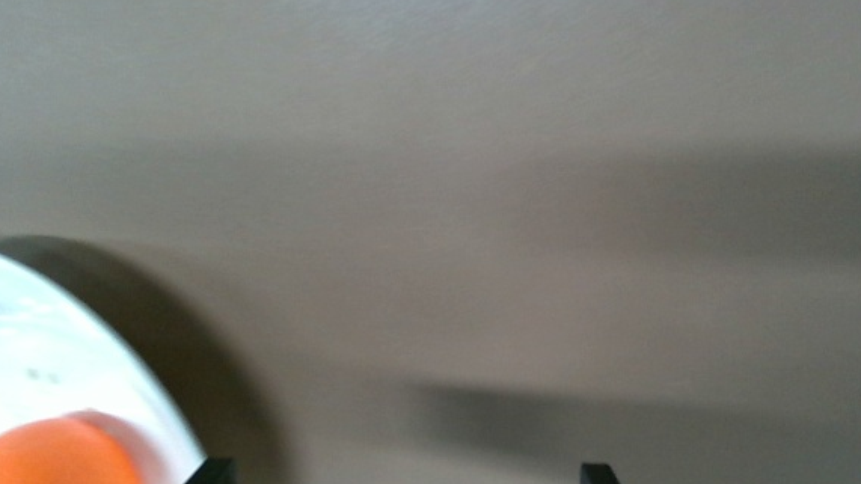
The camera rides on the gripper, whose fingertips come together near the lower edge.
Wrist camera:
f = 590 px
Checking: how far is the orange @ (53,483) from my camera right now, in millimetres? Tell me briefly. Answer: The depth of the orange @ (53,483) is 222 mm.
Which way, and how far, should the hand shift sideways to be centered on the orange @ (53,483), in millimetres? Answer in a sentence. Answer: The horizontal offset in the image from the tool tip to the orange @ (53,483) is 142 mm left.
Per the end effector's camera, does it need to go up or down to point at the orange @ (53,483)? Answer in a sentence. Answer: In this camera frame, the fingers aim at the orange @ (53,483) once they move down.
